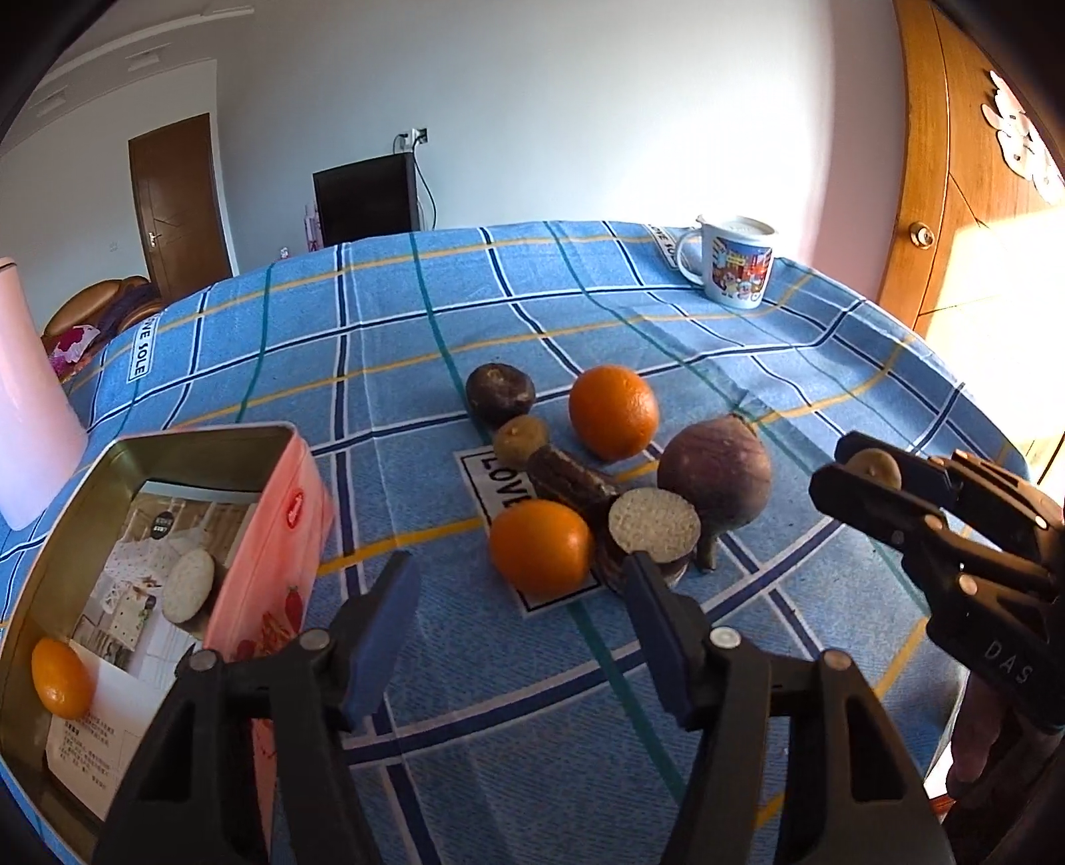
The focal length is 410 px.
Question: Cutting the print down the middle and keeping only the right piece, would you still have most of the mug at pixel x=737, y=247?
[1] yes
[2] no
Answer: 1

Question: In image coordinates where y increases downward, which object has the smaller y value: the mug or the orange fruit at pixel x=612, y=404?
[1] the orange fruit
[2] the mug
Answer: 2

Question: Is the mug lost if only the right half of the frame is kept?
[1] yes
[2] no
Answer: 2

